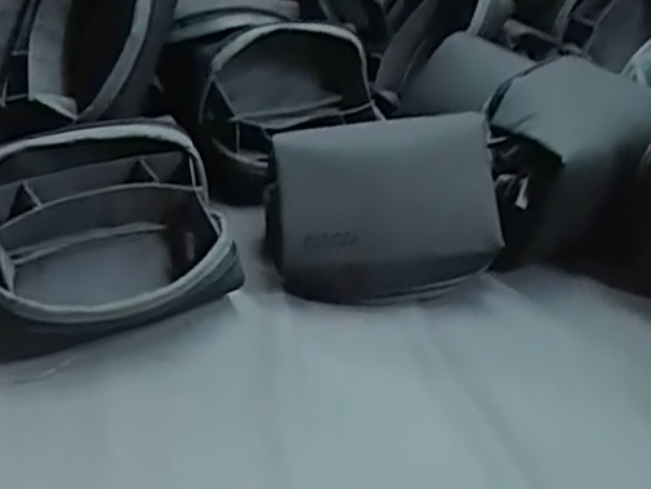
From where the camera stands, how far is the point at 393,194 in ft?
1.84

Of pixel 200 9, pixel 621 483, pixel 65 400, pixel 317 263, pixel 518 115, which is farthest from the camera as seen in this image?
pixel 200 9

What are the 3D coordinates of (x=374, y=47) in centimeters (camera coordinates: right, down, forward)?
(5.1, -20.4, 84.4)

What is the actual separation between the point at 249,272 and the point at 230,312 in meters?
0.07

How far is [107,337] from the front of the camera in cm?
53.8

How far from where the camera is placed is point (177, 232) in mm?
594

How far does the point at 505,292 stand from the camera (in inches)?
23.60

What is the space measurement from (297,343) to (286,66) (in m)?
0.31

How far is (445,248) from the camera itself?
56.9 centimetres

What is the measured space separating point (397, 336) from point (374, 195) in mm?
99

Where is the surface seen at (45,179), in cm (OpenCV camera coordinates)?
(-19.2, -4.4, 55.0)

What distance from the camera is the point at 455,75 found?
833mm

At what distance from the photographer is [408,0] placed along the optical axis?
0.86 metres

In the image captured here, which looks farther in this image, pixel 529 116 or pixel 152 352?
pixel 529 116

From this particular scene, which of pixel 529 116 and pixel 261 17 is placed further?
pixel 261 17

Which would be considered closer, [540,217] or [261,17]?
[540,217]

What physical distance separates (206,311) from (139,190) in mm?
97

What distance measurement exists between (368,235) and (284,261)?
61 mm

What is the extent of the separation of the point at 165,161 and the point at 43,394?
18.4 cm

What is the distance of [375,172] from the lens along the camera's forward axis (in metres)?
0.56

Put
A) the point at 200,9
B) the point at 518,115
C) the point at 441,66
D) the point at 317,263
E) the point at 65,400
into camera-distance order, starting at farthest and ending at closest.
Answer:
the point at 441,66 → the point at 200,9 → the point at 518,115 → the point at 317,263 → the point at 65,400

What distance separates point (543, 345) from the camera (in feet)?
1.75

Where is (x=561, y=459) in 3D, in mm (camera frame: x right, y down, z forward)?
(128, 117, 444)
